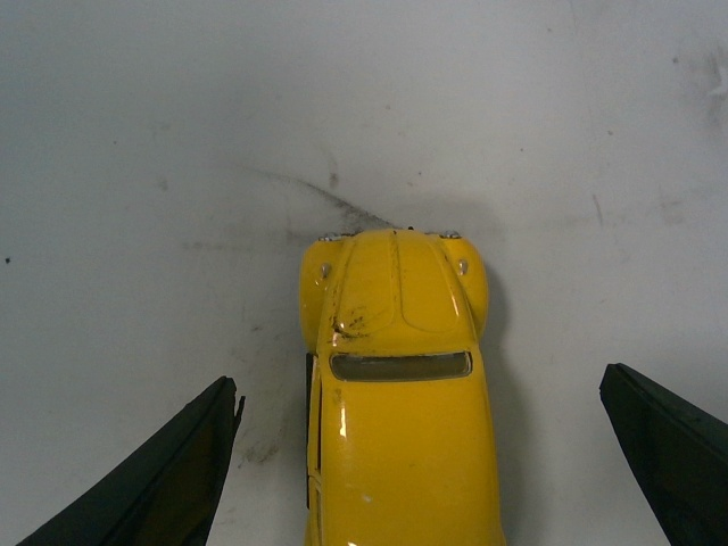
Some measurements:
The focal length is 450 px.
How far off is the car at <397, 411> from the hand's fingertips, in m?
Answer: 0.010 m
